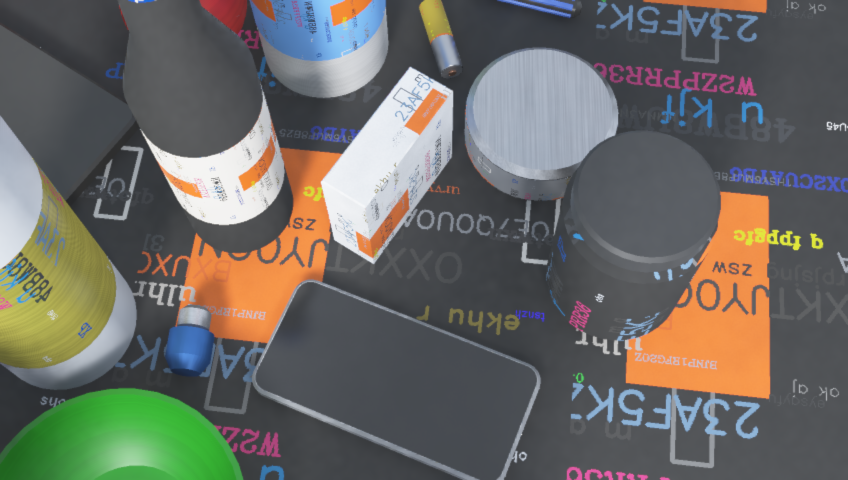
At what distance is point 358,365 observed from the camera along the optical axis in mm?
561

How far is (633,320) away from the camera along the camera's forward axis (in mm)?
537

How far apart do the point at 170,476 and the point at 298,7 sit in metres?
0.250

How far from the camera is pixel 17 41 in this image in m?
0.640

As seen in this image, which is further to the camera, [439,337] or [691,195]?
[439,337]

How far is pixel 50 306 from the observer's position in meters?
0.481

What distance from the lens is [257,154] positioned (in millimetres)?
516

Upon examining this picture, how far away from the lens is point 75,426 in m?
0.531

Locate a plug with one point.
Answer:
[190, 342]

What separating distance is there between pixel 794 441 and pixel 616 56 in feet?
0.808

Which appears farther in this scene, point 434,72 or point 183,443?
point 434,72

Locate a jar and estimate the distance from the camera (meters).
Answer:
[632, 234], 0.477 meters

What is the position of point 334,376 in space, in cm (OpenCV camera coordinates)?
(-4.7, 7.2, 55.9)

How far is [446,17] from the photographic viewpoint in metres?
0.645

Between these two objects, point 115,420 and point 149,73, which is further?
point 115,420

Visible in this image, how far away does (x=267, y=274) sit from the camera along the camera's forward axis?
591 millimetres

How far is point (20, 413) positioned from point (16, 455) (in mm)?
49

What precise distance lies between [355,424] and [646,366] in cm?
15.8

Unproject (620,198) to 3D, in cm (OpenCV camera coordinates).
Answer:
(8.9, -1.9, 48.4)
